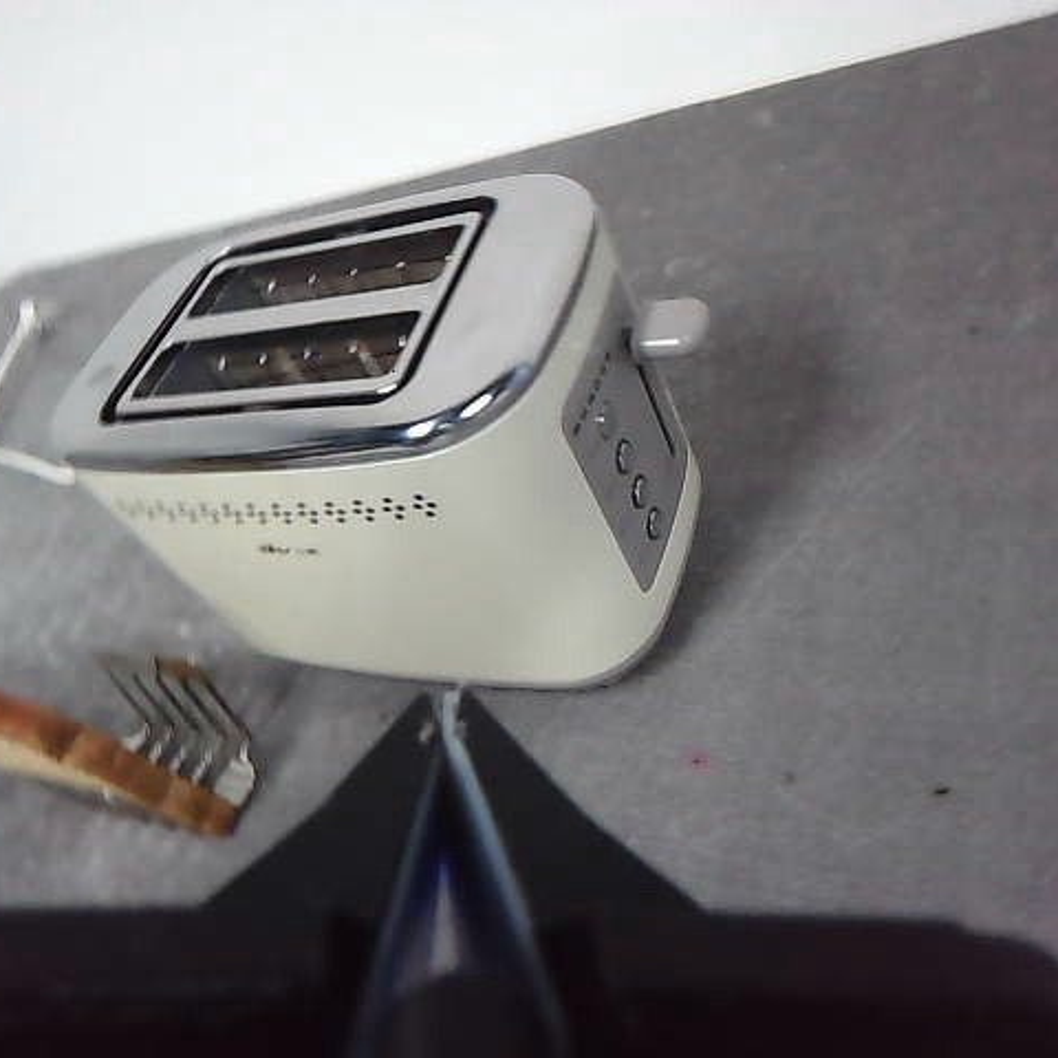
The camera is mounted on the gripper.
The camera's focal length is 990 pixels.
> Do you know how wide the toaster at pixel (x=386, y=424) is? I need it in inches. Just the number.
11.2
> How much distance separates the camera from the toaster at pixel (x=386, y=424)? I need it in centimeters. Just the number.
33.9
